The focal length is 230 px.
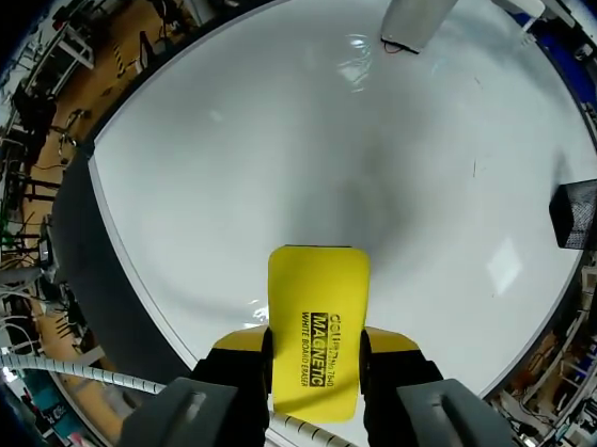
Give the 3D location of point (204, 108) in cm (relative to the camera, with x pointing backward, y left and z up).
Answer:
(-18.5, 9.3, 11.2)

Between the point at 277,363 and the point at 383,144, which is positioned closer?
the point at 277,363

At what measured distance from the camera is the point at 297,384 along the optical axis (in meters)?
0.10

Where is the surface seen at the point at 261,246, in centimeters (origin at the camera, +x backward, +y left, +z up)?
(-17.6, 3.0, -1.8)

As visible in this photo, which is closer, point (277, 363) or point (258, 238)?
point (277, 363)

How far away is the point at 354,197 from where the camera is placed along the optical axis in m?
0.17

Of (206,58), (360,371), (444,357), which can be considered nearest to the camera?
(360,371)

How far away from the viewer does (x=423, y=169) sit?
0.551ft

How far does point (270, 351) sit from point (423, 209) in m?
0.16

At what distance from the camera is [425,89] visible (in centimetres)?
16.9

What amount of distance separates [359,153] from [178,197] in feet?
0.53

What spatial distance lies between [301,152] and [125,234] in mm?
199

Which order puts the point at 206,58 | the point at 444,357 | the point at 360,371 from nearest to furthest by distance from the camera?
the point at 360,371
the point at 444,357
the point at 206,58

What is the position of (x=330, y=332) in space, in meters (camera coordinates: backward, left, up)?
(-0.099, -0.015, -0.053)

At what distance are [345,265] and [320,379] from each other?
2.51 inches

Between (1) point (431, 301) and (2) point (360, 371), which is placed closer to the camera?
(2) point (360, 371)

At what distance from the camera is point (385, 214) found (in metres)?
0.17

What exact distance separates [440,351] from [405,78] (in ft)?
0.90

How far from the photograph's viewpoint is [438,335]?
0.16 m

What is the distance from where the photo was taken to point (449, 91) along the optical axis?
16.7cm

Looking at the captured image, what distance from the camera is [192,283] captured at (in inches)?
7.08

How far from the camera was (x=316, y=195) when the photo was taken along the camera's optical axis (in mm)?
174

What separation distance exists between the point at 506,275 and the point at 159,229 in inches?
14.00
